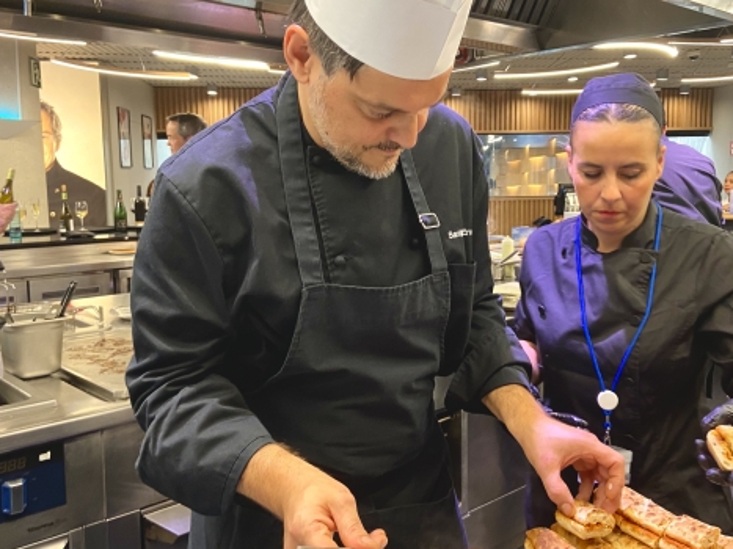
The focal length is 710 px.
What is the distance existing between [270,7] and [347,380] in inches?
63.6

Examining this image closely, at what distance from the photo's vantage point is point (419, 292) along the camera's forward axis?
127 centimetres

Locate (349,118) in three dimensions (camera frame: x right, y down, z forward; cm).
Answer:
(-3, -24, 108)

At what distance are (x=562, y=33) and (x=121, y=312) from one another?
2241 mm

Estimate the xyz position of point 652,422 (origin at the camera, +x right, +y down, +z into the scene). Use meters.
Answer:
(0.71, 0.37, 1.73)

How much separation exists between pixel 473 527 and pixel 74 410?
1621 millimetres

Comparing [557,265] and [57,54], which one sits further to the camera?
[57,54]

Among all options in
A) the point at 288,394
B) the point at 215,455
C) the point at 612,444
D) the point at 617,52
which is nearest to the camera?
the point at 215,455

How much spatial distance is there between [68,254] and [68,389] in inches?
153

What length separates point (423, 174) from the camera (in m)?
1.37

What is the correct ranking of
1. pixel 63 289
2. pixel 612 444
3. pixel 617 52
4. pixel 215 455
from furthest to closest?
pixel 617 52 → pixel 63 289 → pixel 612 444 → pixel 215 455

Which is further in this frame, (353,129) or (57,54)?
(57,54)

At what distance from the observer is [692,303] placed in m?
1.68

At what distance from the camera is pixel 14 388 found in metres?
2.06

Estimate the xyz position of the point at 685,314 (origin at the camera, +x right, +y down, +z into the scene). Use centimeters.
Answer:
(77, 10, 168)

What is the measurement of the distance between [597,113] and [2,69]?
672cm

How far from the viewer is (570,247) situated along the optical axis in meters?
1.93

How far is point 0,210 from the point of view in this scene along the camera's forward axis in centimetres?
526

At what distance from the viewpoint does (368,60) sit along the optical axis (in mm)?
1011

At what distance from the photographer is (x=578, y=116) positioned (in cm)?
180

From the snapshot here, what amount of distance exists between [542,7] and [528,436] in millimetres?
2329

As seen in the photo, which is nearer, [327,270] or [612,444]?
[327,270]

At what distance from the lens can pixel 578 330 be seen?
5.92 feet
